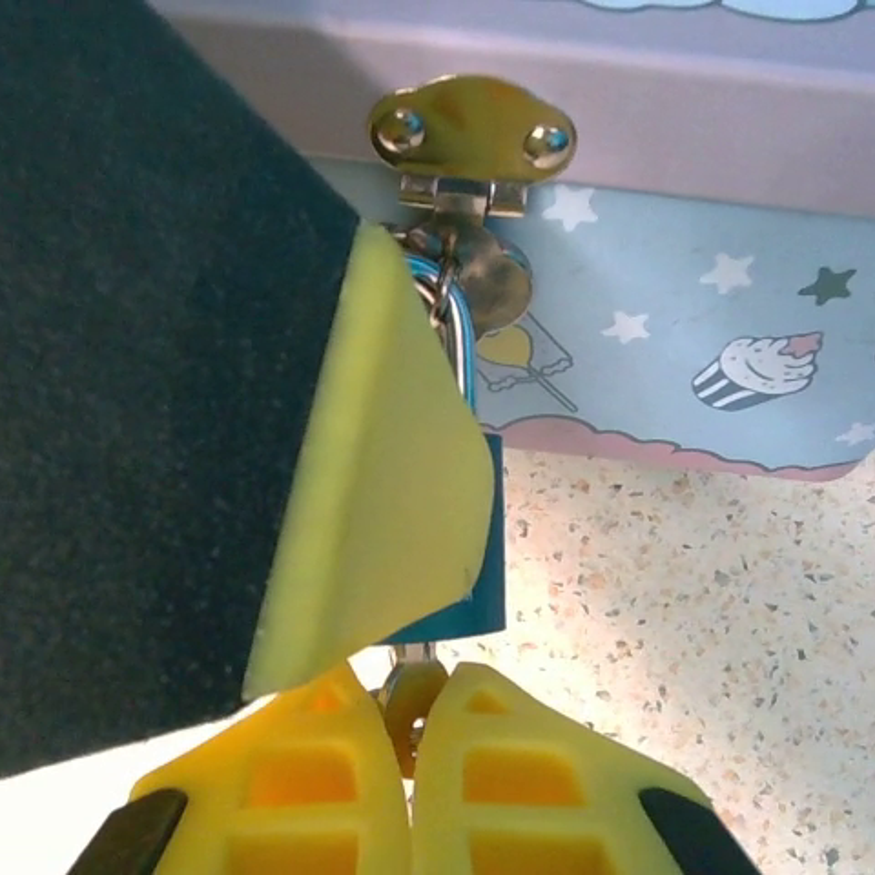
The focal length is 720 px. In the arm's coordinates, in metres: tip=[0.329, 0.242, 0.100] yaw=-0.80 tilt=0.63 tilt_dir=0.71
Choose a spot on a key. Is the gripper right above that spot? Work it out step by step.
Key: at (407, 700)
Where the gripper would land: (396, 642)
Offset right in the image ≈ -0.001 m
Offset up in the image ≈ 0.004 m
Image right, in the arm's axes = (cos(yaw), sin(yaw)) = (cos(-0.80), sin(-0.80)) = (0.697, -0.717)
Image up, in the arm's axes = (-sin(yaw), cos(yaw)) = (0.717, 0.697)
Move = offset right × image right + offset up × image up = -0.001 × (0.697, -0.717) + 0.004 × (0.717, 0.697) = (0.002, 0.004) m
New position = tip + move = (0.329, 0.242) + (0.002, 0.004) = (0.331, 0.246) m
Distance to move = √(0.002² + 0.004²) = 0.004 m
Lined up (within 0.02 m)? 0.004 < 0.02, so yes
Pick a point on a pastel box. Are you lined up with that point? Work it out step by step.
Pastel box: at (726, 310)
Where the gripper would land: (396, 642)
Offset right in the image ≈ 0.050 m
Offset up in the image ≈ 0.057 m
Image right, in the arm's axes = (cos(yaw), sin(yaw)) = (cos(-0.80), sin(-0.80)) = (0.697, -0.717)
Image up, in the arm's axes = (-sin(yaw), cos(yaw)) = (0.717, 0.697)
Move = offset right × image right + offset up × image up = 0.050 × (0.697, -0.717) + 0.057 × (0.717, 0.697) = (0.076, 0.004) m
New position = tip + move = (0.329, 0.242) + (0.076, 0.004) = (0.405, 0.246) m
Distance to move = √(0.076² + 0.004²) = 0.076 m
Lined up (within 0.02 m)? 0.076 ≥ 0.02, so no
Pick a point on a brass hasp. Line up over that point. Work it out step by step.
Brass hasp: at (471, 133)
Where the gripper would land: (396, 642)
Offset right in the image ≈ 0.008 m
Offset up in the image ≈ 0.069 m
Image right, in the arm's axes = (cos(yaw), sin(yaw)) = (cos(-0.80), sin(-0.80)) = (0.697, -0.717)
Image up, in the arm's axes = (-sin(yaw), cos(yaw)) = (0.717, 0.697)
Move = offset right × image right + offset up × image up = 0.008 × (0.697, -0.717) + 0.069 × (0.717, 0.697) = (0.055, 0.042) m
New position = tip + move = (0.329, 0.242) + (0.055, 0.042) = (0.384, 0.284) m
Distance to move = √(0.055² + 0.042²) = 0.069 m
Already lined up (within 0.02 m)? 0.069 ≥ 0.02, so no
